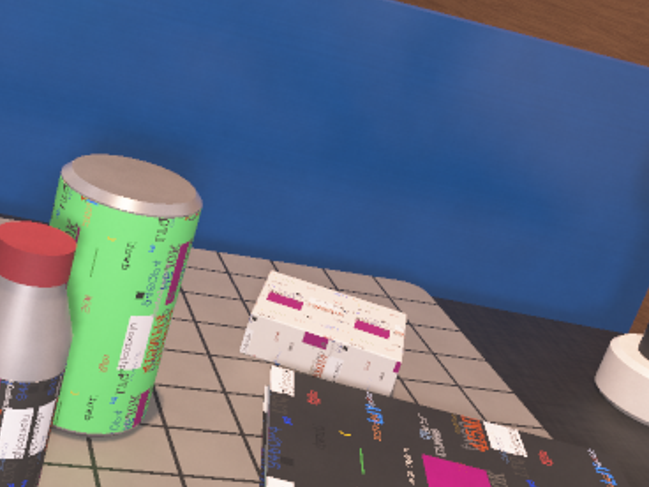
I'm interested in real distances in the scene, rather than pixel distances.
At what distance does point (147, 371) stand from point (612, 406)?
358mm

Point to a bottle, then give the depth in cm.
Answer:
(4, 385), 40.0 cm

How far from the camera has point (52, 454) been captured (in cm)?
49.1

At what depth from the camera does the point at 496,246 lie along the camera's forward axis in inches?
40.48

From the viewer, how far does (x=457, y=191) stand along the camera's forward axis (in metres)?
1.00

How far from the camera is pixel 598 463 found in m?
0.62

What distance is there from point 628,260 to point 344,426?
0.57 meters

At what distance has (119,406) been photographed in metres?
0.51

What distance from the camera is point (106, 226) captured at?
47.2cm

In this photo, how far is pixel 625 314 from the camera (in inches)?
42.90

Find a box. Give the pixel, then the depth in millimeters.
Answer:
[327,334], 640 millimeters

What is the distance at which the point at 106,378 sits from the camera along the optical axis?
0.50 meters

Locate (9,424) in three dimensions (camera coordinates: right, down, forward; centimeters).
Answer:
(-11.9, 6.8, 40.7)

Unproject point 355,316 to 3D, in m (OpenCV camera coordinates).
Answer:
(0.019, 0.045, 0.677)
